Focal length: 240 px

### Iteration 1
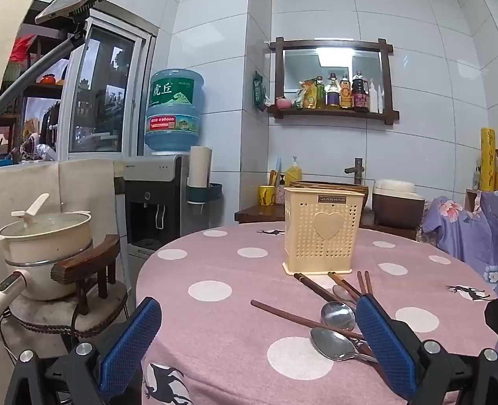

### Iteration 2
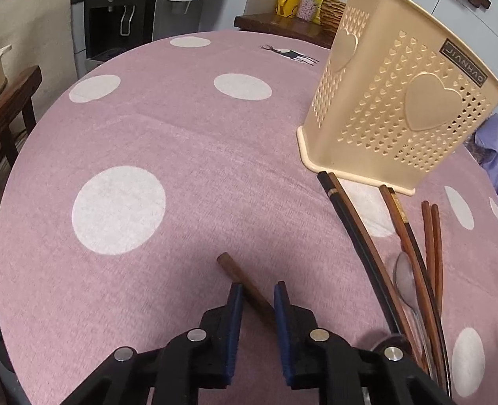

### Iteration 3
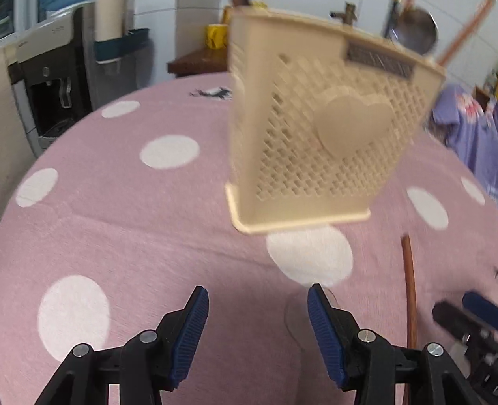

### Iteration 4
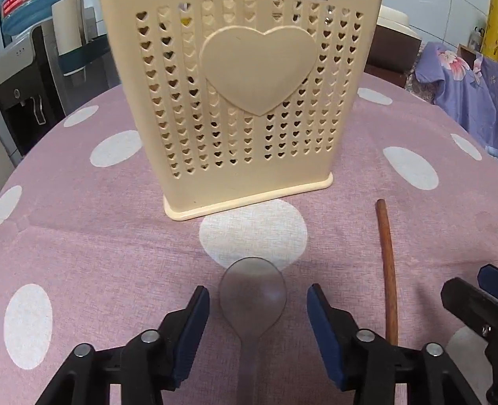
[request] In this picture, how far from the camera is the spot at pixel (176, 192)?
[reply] 15.1 cm
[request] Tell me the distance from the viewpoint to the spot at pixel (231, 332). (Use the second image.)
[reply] 7.9 cm
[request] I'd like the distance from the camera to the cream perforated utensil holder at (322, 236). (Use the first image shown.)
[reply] 41.5 cm
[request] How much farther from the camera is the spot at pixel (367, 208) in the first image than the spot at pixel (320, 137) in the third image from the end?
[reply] 101.9 cm
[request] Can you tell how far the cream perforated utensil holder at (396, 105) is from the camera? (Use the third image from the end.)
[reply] 13.7 cm
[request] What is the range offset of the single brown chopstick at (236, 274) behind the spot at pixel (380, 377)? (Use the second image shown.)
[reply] 7.9 cm
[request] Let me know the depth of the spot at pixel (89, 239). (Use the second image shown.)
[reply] 12.6 cm
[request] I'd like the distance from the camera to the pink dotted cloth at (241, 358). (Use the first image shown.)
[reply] 21.0 cm
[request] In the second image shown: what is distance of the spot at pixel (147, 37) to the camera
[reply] 53.9 cm
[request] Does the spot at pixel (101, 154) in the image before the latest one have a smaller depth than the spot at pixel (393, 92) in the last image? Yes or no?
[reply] yes
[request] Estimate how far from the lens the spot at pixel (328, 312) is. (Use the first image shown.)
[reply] 26.6 cm
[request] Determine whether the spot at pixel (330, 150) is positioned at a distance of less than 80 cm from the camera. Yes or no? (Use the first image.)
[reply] no
